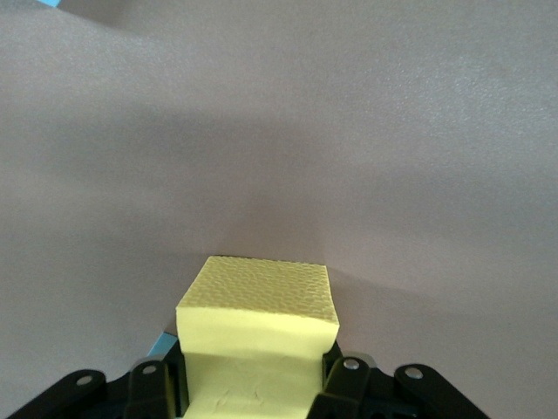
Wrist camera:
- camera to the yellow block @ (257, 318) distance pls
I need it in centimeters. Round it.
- Roughly 11 cm.
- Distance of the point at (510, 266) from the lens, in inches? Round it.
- Roughly 7 in.
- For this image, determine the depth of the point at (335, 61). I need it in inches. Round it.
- Roughly 6 in.
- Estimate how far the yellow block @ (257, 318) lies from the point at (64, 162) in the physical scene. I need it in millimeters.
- Roughly 134 mm.
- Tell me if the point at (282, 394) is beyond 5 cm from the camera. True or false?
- True.
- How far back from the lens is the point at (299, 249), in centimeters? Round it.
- Roughly 17 cm.
